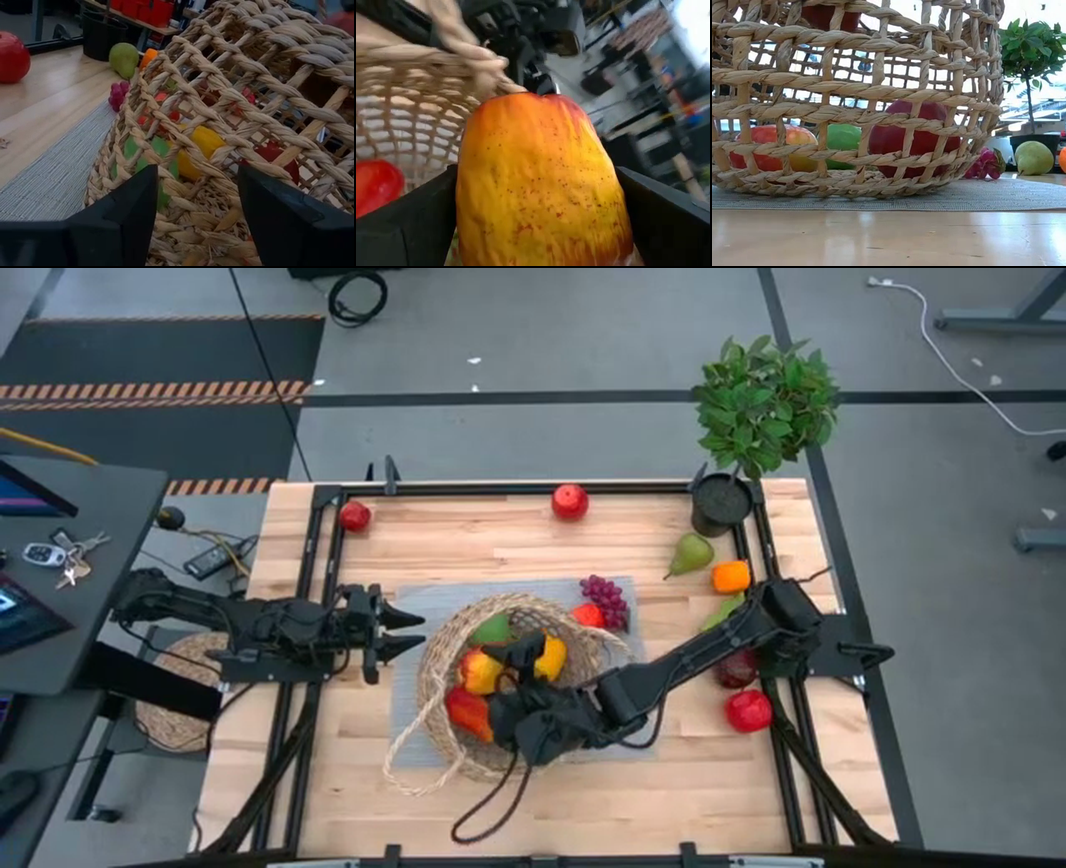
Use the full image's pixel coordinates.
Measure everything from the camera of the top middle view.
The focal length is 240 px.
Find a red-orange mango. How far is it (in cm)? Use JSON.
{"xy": [538, 184], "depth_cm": 7.8}
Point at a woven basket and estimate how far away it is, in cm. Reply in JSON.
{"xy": [372, 111], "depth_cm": 22.0}
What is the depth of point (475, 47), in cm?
12.0
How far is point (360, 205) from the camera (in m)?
0.185
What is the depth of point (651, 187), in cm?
8.1
